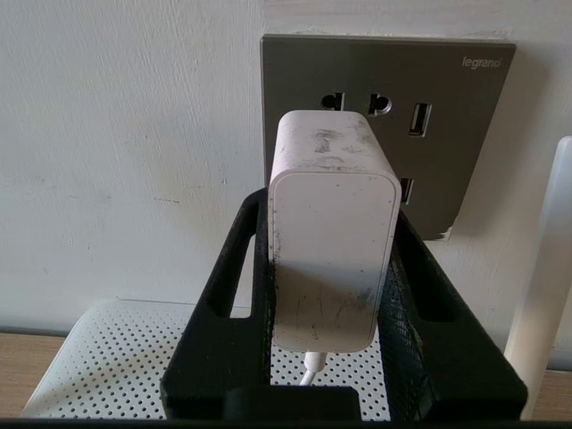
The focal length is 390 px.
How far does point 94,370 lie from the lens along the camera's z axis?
0.694 ft

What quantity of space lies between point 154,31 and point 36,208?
12.4 centimetres

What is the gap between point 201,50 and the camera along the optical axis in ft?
0.515

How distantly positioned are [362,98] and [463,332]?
0.344 ft

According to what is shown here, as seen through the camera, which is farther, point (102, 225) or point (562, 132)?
point (102, 225)

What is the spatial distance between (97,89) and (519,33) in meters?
0.174

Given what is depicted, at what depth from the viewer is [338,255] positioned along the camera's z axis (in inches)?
3.75

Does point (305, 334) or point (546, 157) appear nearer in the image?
point (305, 334)

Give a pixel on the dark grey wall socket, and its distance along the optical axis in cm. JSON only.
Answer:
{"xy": [441, 118], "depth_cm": 15.6}

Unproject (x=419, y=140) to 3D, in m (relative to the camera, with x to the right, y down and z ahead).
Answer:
(0.055, -0.030, 0.161)

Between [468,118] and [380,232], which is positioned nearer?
[380,232]

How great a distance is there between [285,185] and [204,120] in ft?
0.330

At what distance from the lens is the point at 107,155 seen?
190mm

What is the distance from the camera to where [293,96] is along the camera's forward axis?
156mm

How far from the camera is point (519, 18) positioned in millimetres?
147

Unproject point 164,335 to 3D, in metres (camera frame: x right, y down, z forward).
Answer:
(-0.073, 0.072, 0.230)

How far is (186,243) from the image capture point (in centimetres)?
22.1

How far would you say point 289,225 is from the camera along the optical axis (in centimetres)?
9.1

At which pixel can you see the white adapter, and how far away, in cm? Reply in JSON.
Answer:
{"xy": [333, 238], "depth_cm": 9.3}
